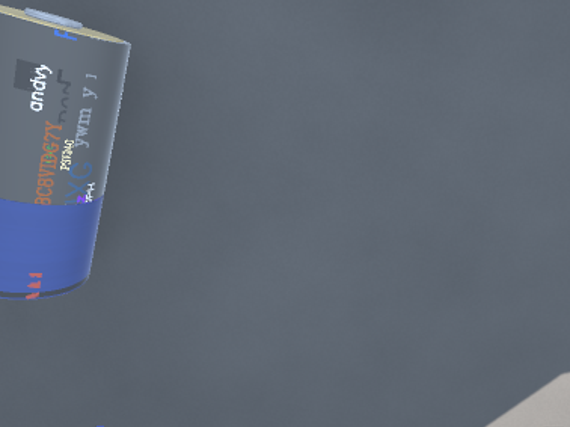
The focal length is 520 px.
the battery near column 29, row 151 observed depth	11 centimetres
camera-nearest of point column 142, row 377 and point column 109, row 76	Point column 109, row 76
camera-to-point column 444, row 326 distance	16 centimetres
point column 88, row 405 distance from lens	17 centimetres
